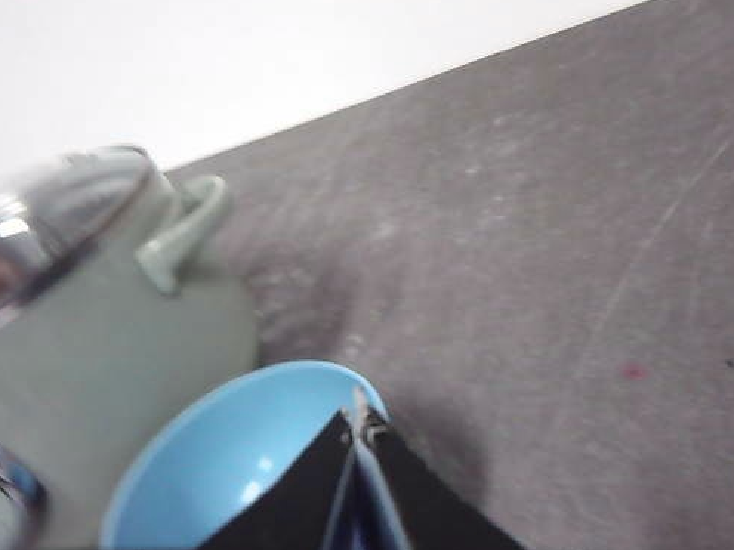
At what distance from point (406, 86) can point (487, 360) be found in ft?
1.70

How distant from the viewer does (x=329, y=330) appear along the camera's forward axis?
0.42m

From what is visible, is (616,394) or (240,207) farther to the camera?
(240,207)

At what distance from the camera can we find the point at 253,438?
0.30 meters

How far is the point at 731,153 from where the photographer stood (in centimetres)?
40.0

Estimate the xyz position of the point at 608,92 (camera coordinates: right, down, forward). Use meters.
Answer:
(0.193, -0.146, 0.542)

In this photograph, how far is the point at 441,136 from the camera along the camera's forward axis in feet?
2.00

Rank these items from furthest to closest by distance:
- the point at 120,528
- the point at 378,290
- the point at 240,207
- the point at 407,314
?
1. the point at 240,207
2. the point at 378,290
3. the point at 407,314
4. the point at 120,528

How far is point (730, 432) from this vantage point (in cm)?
25.0

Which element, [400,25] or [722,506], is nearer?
[722,506]

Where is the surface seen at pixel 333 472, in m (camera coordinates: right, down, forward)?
(-0.005, 0.030, 0.100)

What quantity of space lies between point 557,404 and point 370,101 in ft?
1.87

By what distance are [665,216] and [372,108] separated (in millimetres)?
453

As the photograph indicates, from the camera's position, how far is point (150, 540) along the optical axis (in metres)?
0.27

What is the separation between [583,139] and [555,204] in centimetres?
8.5

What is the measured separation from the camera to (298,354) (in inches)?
16.25

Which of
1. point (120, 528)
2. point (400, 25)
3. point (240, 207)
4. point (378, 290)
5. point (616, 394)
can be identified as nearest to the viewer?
point (120, 528)

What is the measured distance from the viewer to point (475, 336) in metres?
0.36

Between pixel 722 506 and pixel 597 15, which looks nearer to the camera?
pixel 722 506

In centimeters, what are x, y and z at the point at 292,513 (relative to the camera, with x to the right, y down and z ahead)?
(-1.0, 3.2, 8.7)

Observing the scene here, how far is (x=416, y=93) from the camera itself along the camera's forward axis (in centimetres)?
74.4

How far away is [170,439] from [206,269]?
0.09m

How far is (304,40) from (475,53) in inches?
7.79
